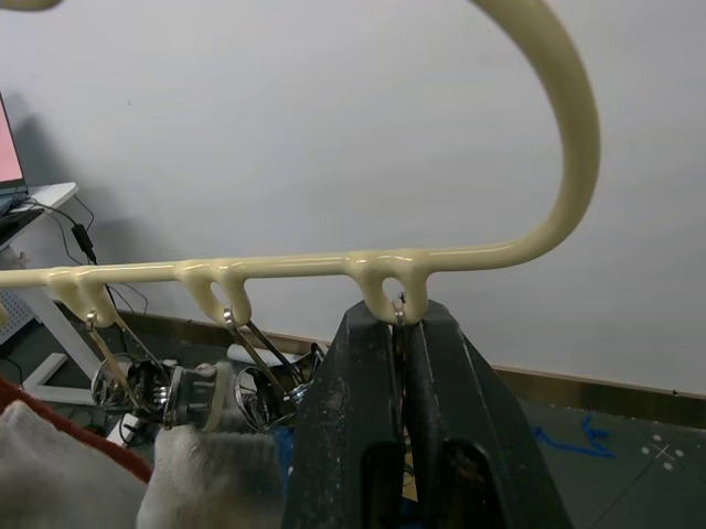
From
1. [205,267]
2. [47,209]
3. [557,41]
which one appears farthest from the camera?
[47,209]

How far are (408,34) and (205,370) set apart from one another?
22.35 inches

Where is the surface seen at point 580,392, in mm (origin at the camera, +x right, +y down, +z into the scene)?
(485, 277, 919)

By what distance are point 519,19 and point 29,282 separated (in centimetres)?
12.5

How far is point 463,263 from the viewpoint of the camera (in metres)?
0.077

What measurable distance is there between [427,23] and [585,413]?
847 millimetres

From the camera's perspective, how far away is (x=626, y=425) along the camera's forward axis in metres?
0.899

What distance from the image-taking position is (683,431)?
0.875 metres

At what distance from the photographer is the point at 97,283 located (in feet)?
0.345

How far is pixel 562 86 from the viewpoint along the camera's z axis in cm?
6.8

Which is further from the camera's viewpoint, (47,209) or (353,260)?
(47,209)

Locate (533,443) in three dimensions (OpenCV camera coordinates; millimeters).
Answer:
(26, 26, 62)

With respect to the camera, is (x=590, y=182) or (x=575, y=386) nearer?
(x=590, y=182)

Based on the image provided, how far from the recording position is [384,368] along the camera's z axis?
0.071 meters

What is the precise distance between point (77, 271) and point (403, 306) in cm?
8.1

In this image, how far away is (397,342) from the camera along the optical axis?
8.4 centimetres

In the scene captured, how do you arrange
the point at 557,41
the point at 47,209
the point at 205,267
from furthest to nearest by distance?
1. the point at 47,209
2. the point at 205,267
3. the point at 557,41

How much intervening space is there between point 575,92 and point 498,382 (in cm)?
4.8

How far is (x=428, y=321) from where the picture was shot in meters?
0.084

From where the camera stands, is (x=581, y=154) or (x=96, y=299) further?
(x=96, y=299)

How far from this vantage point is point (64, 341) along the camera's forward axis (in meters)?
1.012

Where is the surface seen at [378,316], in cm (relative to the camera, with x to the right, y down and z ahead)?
(0.5, 1.0, 8.5)
